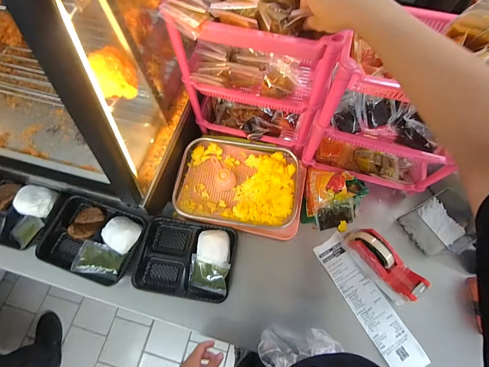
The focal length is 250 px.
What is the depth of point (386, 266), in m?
0.500
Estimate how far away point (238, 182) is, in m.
0.603
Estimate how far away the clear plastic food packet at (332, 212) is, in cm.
59.7
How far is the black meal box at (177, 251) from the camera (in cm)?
56.2
